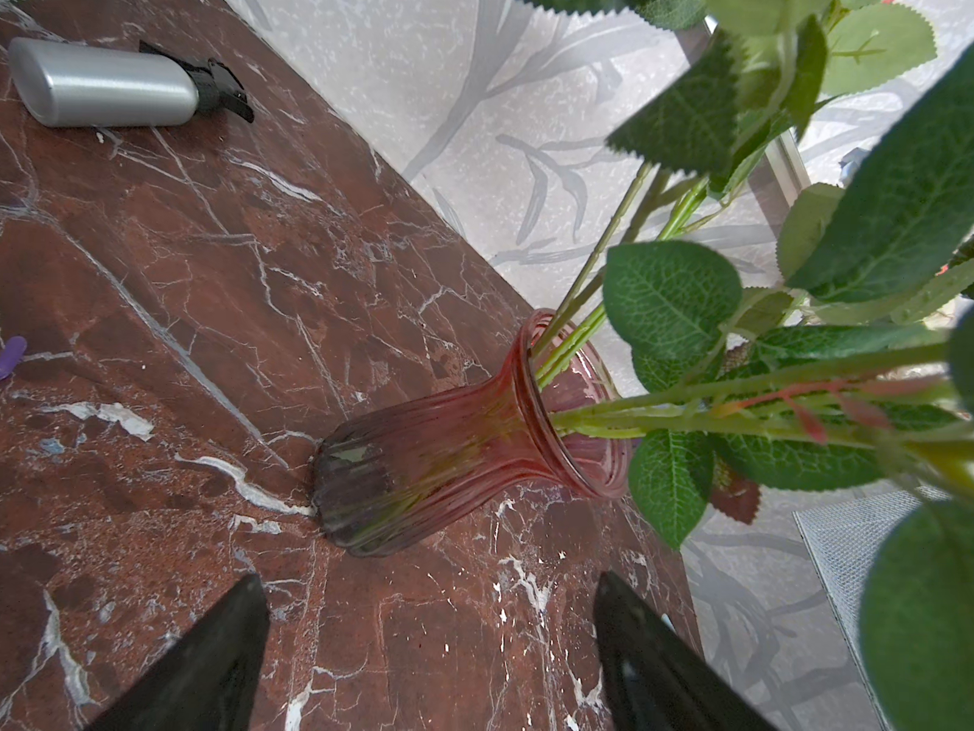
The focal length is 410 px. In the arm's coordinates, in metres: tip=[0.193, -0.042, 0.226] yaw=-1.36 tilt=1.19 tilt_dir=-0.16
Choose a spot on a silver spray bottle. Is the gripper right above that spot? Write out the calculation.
Silver spray bottle: at (100, 81)
Spot straight below the gripper: (157, 635)
Gap right in the picture ≈ -0.149 m
Gap up in the picture ≈ 0.314 m
Picture right, in the arm's axes = (cos(yaw), sin(yaw)) = (cos(-1.36), sin(-1.36)) = (0.209, -0.978)
Picture up, in the arm's axes = (-sin(yaw), cos(yaw)) = (0.978, 0.209)
Move = gap right × picture right + gap up × picture up = -0.149 × (0.209, -0.978) + 0.314 × (0.978, 0.209) = (0.276, 0.211) m
Goal = tip + move = (0.193, -0.042) + (0.276, 0.211) = (0.469, 0.169) m
Distance to move = √(0.276² + 0.211²) = 0.347 m
Lined up (within 0.02 m)? 0.347 ≥ 0.02, so no
